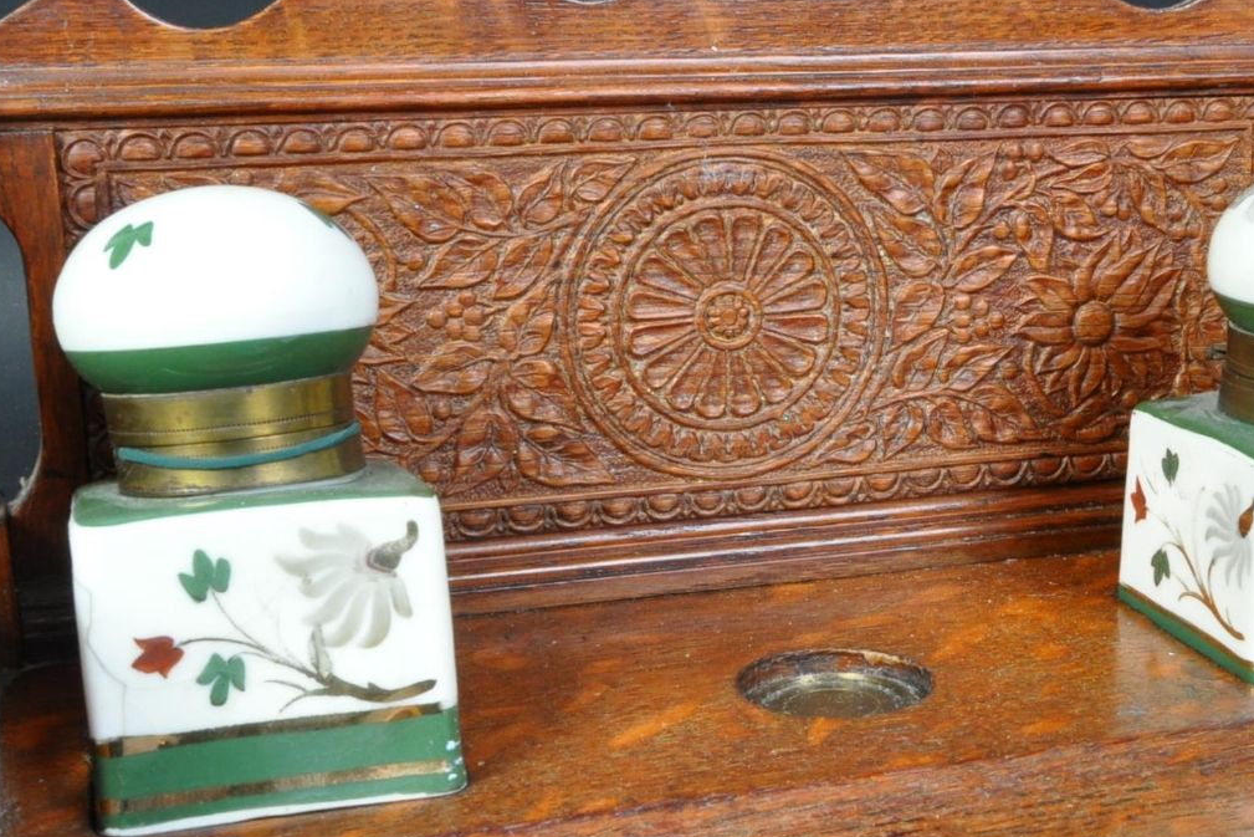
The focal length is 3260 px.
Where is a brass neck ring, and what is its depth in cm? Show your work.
Pixel: (236, 435)
Edges: (114, 445), (359, 429)
Size in the image = √((359 - 114)² + (445 - 429)²) = 246 px
Actual size ≈ 3.8 cm
Depth = focal length · actual size / size in the image = 3260 · 3.8 / 246 = 50.4 cm
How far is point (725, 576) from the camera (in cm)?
63.1
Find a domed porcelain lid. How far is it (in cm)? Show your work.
Pixel: (211, 292)
Edges: (52, 305), (374, 282)
Size in the image = √((374 - 52)² + (305 - 282)²) = 323 px
Actual size ≈ 4.9 cm
Depth = focal length · actual size / size in the image = 3260 · 4.9 / 323 = 49.5 cm
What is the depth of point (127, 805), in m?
0.51
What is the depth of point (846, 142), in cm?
61.2
